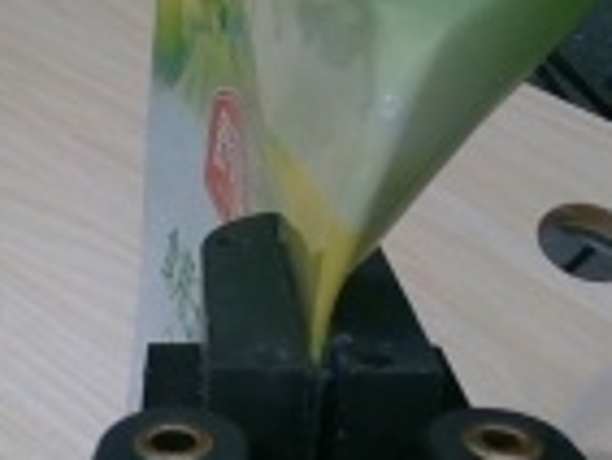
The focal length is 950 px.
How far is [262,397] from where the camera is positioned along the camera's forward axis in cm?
8.0

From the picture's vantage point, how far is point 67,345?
1.351 feet

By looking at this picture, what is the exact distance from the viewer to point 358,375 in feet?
0.259

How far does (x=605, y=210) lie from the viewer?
0.483 metres

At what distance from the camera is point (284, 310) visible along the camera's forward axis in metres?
0.088

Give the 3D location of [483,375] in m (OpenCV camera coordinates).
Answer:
(0.075, 0.062, 0.415)

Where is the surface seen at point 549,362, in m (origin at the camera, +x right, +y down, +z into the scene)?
(0.104, 0.057, 0.422)

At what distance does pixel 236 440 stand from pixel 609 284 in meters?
0.406

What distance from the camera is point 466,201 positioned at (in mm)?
481

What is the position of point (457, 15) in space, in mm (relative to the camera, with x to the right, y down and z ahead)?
(13, -18, 82)

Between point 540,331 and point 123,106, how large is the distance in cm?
24.7

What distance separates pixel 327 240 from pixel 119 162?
408mm

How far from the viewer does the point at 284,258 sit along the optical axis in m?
0.098

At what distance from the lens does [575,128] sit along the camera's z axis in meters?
0.519

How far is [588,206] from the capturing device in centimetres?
48.4
